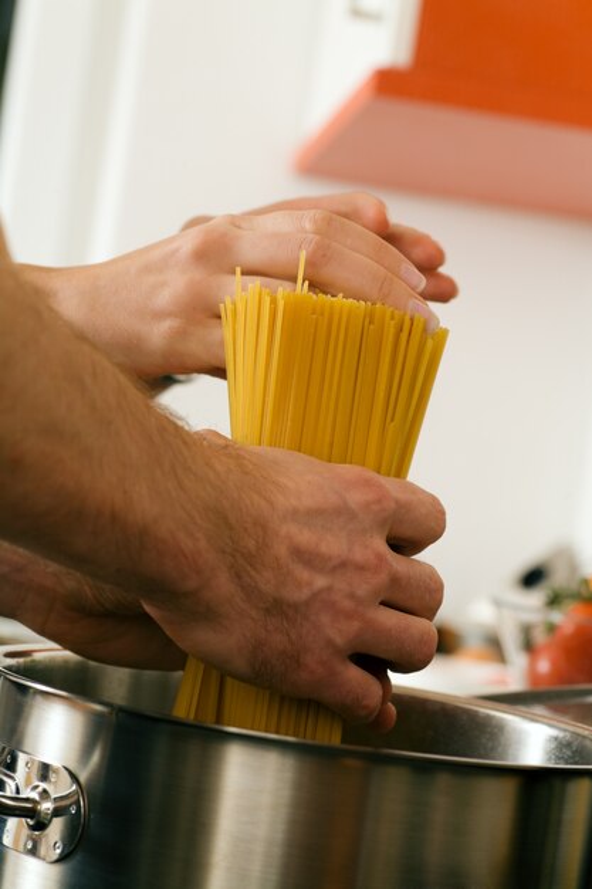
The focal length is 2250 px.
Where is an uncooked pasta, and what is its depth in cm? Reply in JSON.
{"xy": [315, 415], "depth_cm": 99.8}
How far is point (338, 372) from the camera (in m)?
0.987
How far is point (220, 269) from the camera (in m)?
1.193
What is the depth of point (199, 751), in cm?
84.9
